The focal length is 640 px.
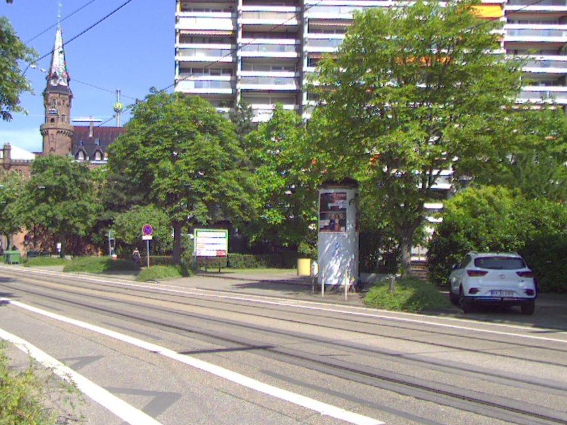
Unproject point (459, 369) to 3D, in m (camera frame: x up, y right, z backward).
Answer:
(-1.86, 2.11, -8.28)

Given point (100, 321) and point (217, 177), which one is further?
point (217, 177)

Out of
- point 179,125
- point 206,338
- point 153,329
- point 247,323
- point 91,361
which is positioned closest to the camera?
point 91,361

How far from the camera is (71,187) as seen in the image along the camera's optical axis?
59.3m

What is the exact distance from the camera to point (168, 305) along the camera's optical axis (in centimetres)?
1647

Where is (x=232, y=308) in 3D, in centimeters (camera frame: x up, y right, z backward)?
(-230, -128, -1596)

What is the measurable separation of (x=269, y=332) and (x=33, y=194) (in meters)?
56.7

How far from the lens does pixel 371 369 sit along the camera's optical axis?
8.07 m

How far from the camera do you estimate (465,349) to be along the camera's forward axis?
10013 millimetres

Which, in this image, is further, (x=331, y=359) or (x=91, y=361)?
(x=331, y=359)

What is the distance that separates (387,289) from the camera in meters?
20.2

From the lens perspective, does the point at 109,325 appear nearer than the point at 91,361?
No

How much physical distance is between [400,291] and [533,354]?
32.2 ft

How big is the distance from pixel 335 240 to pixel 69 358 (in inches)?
694

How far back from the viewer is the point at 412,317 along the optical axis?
49.8 ft

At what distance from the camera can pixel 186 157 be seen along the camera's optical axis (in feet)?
116

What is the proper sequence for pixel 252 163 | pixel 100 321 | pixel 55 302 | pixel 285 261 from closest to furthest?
1. pixel 100 321
2. pixel 55 302
3. pixel 285 261
4. pixel 252 163

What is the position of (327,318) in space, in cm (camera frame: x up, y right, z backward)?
(-223, 91, -1438)

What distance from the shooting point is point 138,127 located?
37.3m

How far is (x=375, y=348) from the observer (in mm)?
9970

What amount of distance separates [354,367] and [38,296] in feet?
43.1

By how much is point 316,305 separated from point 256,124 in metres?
32.0

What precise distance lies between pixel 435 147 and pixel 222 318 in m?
11.0
